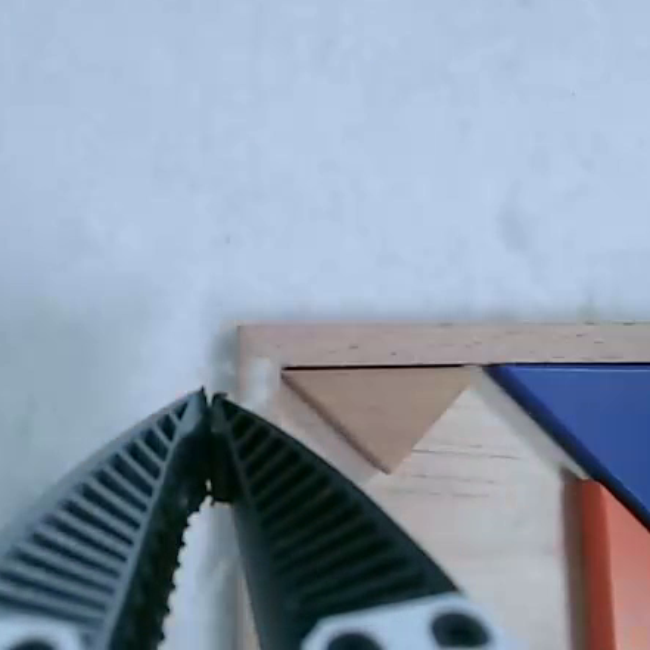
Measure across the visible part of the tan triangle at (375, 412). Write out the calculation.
Real size ≈ 2.4 cm
Edges: (375, 367), (375, 467)
Apparent size = 467 − 367 = 100 px
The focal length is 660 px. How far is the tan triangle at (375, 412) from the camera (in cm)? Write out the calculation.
Depth = focal length × real size / apparent size = 660 × 2.4 / 100 = 15.8 cm
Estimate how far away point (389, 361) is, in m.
0.158
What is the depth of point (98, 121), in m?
0.170
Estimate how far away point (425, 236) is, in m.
0.173
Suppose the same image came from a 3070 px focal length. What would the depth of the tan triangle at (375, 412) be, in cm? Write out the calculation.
Depth = focal length × real size / apparent size = 3070 × 2.4 / 100 = 73.7 cm
